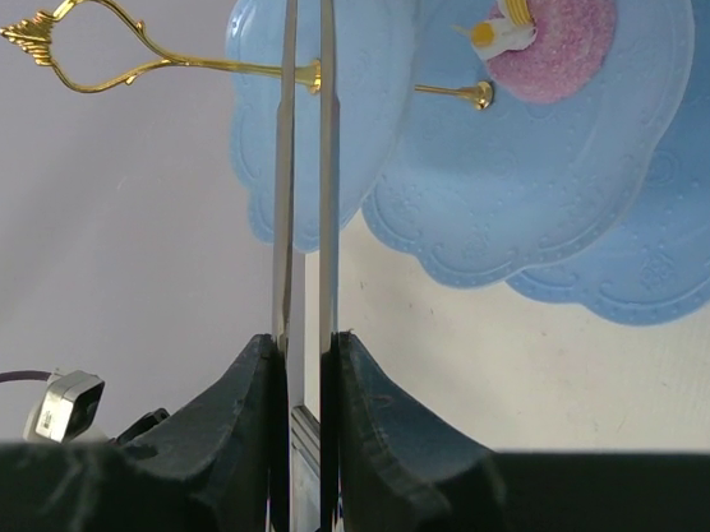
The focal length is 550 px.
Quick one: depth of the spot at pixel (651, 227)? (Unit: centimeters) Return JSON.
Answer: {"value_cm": 33.2}
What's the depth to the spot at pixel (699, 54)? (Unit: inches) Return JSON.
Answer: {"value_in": 11.6}
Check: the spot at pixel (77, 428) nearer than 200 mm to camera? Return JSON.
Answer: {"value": false}
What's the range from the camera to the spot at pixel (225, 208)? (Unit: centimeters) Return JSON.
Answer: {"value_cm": 72.5}
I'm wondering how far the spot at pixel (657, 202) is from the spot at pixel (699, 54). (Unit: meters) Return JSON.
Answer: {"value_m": 0.079}
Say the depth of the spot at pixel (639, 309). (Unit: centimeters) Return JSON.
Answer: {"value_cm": 33.8}
